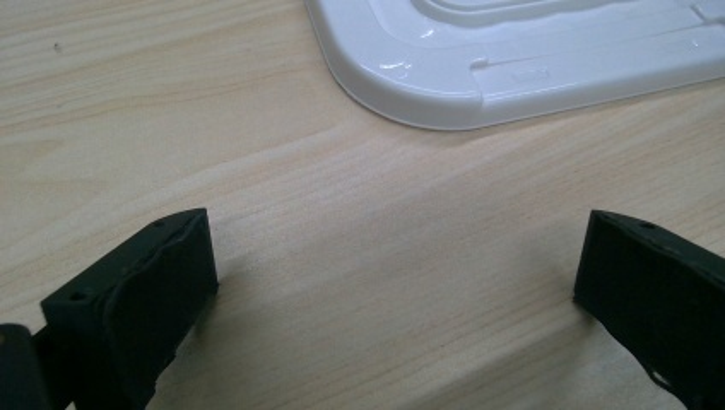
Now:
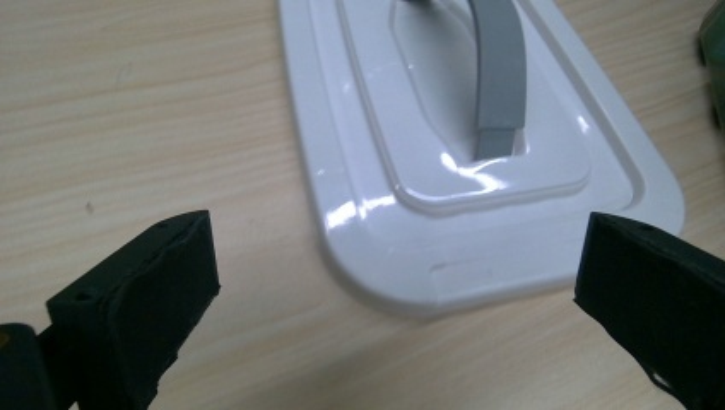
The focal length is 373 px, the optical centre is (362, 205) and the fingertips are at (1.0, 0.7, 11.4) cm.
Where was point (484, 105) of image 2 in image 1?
out of view
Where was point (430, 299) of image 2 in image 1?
[474, 96]
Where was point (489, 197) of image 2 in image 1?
[535, 1]
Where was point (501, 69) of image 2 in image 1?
out of view
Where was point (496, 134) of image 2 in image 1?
out of view
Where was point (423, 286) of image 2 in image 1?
[464, 80]
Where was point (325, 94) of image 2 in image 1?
out of view
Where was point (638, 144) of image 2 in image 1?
out of view
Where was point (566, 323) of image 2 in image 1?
[649, 135]
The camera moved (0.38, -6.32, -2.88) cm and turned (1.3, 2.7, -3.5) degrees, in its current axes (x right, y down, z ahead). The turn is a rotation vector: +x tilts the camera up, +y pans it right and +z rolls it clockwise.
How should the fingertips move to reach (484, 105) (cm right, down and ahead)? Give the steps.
Same point in image 1: out of view, so can't triangulate
Depth ≈ 16.2 cm
Right of the camera = (x − centre x) × depth ÷ focal length = (484 − 362) × 16.2 ÷ 373 = 5.3 cm
Down from the camera = (y − centre y) × depth ÷ focal length = (105 − 205) × 16.2 ÷ 373 = -4.3 cm
From the fingertips = (right, down, depth) − fingertips = (5.3, -4.3, 16.2) − (1.0, 0.7, 11.4) = (4.3, -5.0, 4.8) cm
Would closing now pinch that exact spot? no
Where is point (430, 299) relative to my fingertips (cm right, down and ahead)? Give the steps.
Same point in image 1: (474, 96)
Lens distortion: small
Corrected for the turn = (474, 96) rotated by (-1.3, -2.7, 3.5) degrees = (461, 113)
Disparity in y = 113 − 299 = -186 px
Pixels from centre = 113 − 205 = -92 px
Depth = (focal length × move down − pixels from centre × move ahead) ÷ disparity = (373 × (-6.32) − (-92) × (-2.88)) ÷ (-186) = (-2357.36 − 264.96) ÷ (-186) = -2622.32 ÷ (-186) = 14.1 cm
Right of the camera = (x − centre x) × depth ÷ focal length = (430 − 362) × 14.1 ÷ 373 = 2.6 cm
Down from the camera = (y − centre y) × depth ÷ focal length = (299 − 205) × 14.1 ÷ 373 = 3.6 cm
From the fingertips = (right, down, depth) − fingertips = (2.6, 3.6, 14.1) − (1.0, 0.7, 11.4) = (1.6, 2.9, 2.7) cm
Would closing now pinch that exact spot? no
